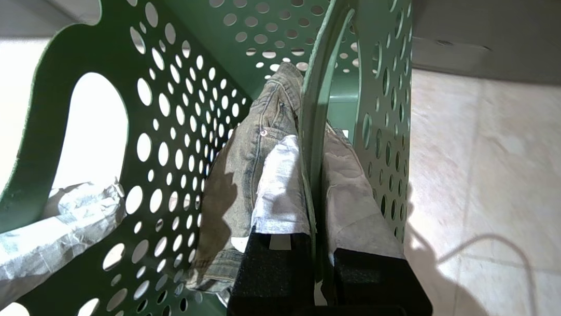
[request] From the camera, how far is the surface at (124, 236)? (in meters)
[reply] I'd estimate 0.178 meters.
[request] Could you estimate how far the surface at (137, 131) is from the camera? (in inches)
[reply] Roughly 7.6 inches.
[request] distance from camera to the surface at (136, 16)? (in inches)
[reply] Looks like 7.1 inches.
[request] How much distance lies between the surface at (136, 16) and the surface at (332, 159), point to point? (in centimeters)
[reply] It's about 14.2 centimeters.
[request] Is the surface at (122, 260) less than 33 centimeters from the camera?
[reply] Yes.
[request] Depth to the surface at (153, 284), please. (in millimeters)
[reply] Somewhere near 206 millimeters.
